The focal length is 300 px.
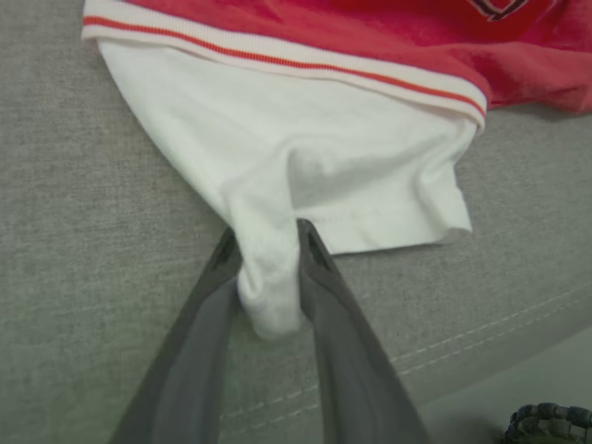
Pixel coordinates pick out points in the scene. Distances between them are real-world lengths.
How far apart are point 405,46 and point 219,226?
11.6 cm

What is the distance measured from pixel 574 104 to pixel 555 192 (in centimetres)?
5.0

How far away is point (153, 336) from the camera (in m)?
0.082

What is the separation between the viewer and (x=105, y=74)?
9.7 cm

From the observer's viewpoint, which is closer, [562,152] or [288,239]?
[288,239]

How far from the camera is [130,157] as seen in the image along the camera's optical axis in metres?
0.092

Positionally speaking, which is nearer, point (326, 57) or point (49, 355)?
point (49, 355)

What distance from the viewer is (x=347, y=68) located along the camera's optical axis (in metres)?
0.121

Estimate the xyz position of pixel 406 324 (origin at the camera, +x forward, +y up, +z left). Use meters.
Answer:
(0.113, -0.036, -0.039)

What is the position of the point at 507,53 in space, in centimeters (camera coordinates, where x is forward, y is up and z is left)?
(14.1, 7.7, -9.6)

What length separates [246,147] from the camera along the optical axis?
0.323 feet

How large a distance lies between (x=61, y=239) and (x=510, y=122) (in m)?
0.206

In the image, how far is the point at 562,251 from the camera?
0.500 ft

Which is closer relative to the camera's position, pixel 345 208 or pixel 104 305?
pixel 104 305

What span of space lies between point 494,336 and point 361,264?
6.3 cm

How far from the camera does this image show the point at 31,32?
94mm

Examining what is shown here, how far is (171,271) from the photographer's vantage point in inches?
3.45

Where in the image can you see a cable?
[560,420]
